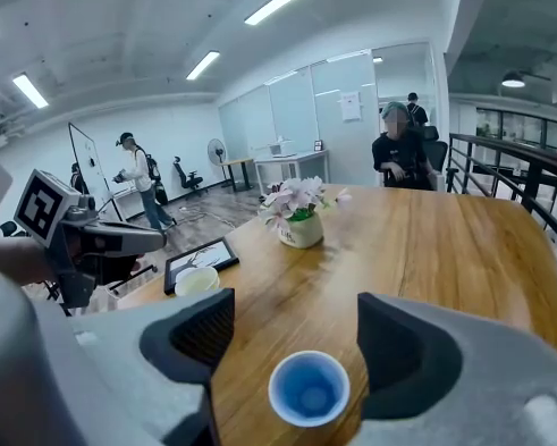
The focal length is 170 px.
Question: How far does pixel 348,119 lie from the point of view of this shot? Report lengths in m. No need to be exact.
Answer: Approximately 2.5 m

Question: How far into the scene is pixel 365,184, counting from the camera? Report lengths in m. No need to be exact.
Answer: Approximately 2.8 m

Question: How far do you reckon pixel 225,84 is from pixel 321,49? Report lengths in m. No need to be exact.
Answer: Approximately 3.0 m

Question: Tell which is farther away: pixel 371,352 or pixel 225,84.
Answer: Pixel 225,84

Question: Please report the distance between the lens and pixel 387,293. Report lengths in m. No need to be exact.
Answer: Approximately 0.3 m

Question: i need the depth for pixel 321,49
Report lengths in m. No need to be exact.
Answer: Approximately 2.1 m

